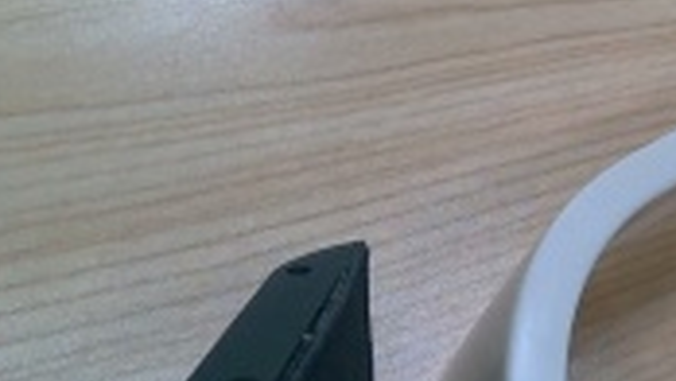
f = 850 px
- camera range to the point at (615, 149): 5.3 inches.
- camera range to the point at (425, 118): 5.3 inches.
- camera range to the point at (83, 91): 5.1 inches.
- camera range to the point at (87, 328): 4.3 inches.
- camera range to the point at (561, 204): 5.1 inches.
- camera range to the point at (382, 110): 5.3 inches.
